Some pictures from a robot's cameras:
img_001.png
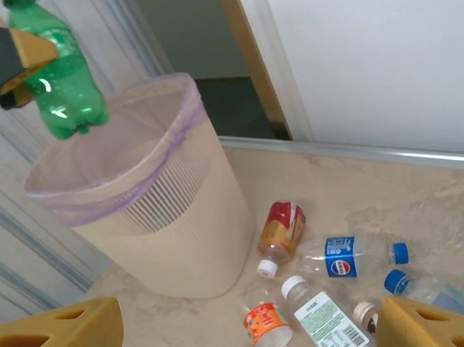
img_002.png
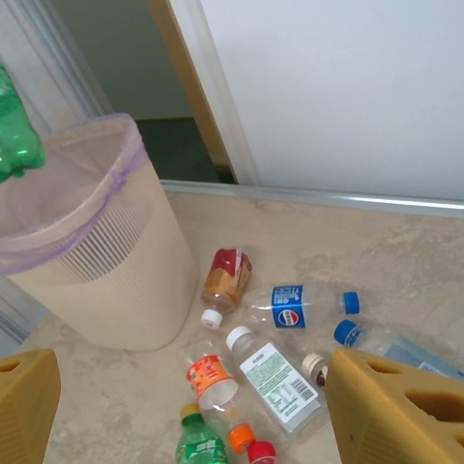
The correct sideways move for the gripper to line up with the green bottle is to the left.
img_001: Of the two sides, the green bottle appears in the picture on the left.
